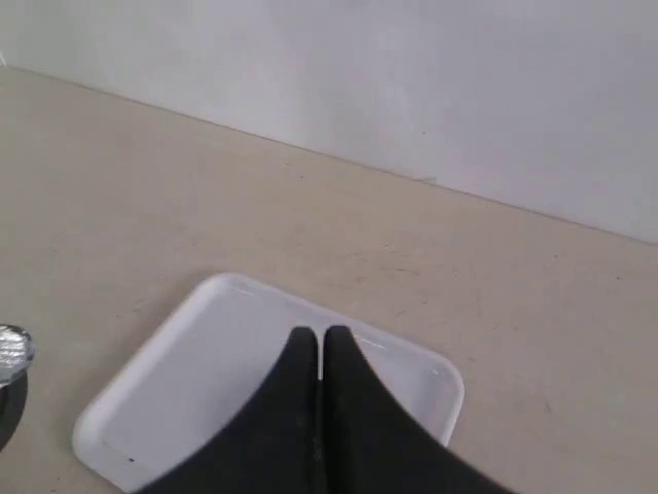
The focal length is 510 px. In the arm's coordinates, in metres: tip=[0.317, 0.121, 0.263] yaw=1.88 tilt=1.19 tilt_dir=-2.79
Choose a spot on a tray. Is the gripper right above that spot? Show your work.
Tray: at (155, 386)
Where the gripper would land: below the picture
Offset right in the picture: about -0.167 m
Offset up in the picture: about 0.161 m
Picture right, in the arm's axes = (cos(yaw), sin(yaw)) = (cos(1.88), sin(1.88)) = (-0.304, 0.953)
Picture up, in the arm's axes = (-sin(yaw), cos(yaw)) = (-0.953, -0.304)
Move = offset right * picture right + offset up * picture up = -0.167 * (-0.304, 0.953) + 0.161 * (-0.953, -0.304) = (-0.103, -0.208) m
Goal = tip + move = (0.317, 0.121) + (-0.103, -0.208) = (0.214, -0.087) m
Length of the move = sqrt((-0.103)^2 + (-0.208)^2) = 0.232 m
Lined up (within 0.02 m)? 0.232 >= 0.02, so no
